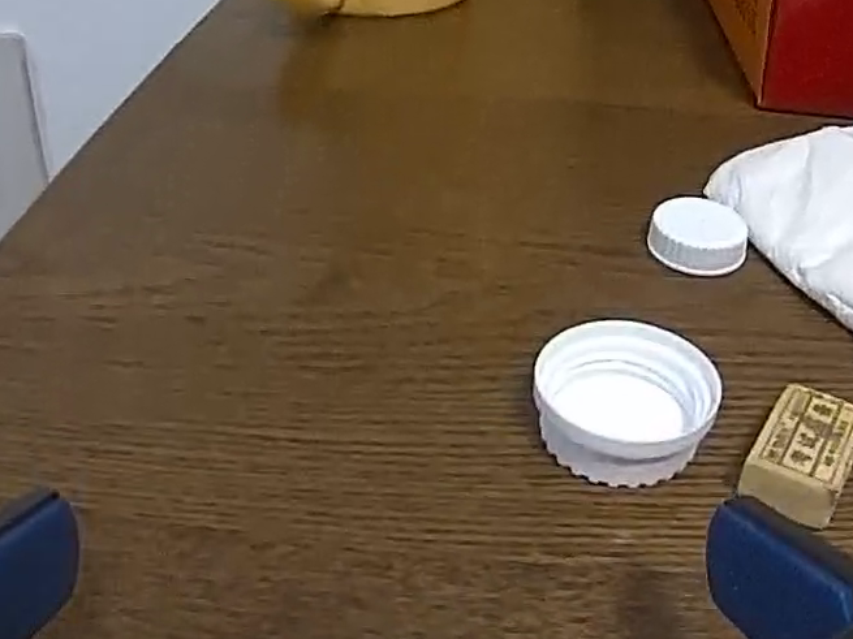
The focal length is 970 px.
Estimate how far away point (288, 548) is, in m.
0.193
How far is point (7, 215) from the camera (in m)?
1.042
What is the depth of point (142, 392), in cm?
23.4
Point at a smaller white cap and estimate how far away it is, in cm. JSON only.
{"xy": [696, 234], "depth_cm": 27.2}
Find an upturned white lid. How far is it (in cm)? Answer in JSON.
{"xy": [629, 400], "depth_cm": 20.6}
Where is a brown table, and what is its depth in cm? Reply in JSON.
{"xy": [341, 221], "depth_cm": 30.1}
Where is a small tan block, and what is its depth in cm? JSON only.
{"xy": [804, 449], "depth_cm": 19.6}
